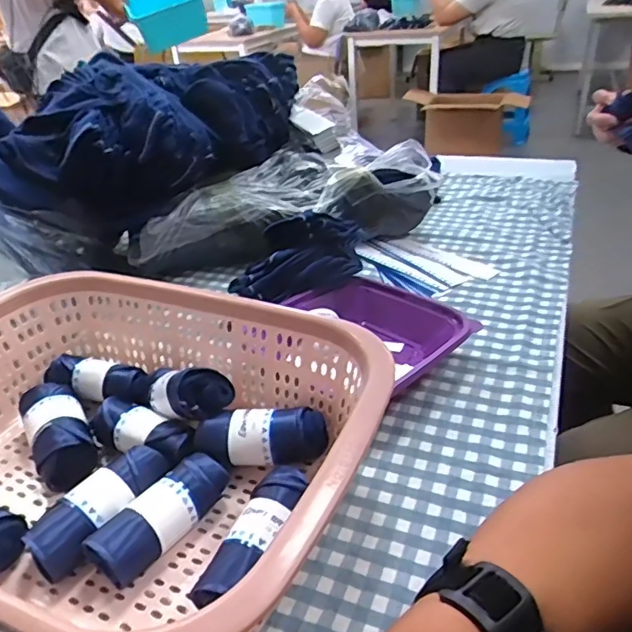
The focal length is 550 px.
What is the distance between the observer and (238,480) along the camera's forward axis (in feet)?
1.409

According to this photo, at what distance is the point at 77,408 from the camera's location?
0.472 meters

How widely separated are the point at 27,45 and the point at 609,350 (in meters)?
2.019

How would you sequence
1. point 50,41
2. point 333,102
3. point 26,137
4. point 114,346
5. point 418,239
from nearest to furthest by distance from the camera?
1. point 114,346
2. point 26,137
3. point 418,239
4. point 333,102
5. point 50,41

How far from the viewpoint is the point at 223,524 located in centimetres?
40.0

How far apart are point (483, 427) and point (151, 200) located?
1.549 feet

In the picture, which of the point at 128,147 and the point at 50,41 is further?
the point at 50,41

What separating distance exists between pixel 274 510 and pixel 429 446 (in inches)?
6.41

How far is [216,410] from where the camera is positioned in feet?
1.425

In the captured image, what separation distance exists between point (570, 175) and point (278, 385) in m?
0.794

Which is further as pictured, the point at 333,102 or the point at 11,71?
the point at 11,71

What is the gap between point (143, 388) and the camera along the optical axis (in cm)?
48.5

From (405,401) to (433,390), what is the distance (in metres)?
0.030

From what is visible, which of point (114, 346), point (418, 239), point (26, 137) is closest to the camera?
point (114, 346)

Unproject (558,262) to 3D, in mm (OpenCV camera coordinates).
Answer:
(308, -68, 696)

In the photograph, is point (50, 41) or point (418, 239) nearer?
point (418, 239)

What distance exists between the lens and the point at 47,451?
0.420 metres

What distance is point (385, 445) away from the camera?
458 millimetres

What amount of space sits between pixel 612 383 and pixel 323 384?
2.700 feet

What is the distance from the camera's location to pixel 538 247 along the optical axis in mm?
748

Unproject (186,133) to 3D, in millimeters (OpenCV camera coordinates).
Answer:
(-155, -218, 655)

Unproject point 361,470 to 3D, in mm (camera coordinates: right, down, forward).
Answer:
(36, 123, 436)

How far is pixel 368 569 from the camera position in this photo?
363 millimetres
